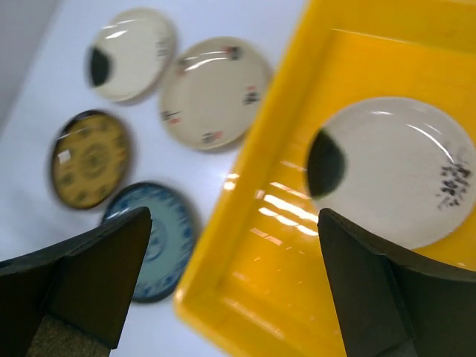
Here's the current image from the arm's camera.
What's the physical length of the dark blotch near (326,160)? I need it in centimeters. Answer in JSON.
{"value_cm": 6.7}
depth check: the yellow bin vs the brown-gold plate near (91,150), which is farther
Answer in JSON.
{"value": "brown-gold plate"}
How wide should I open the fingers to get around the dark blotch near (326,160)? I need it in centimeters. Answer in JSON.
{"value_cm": 3.8}
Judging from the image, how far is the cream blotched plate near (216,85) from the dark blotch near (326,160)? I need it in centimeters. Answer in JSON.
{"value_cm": 17.5}
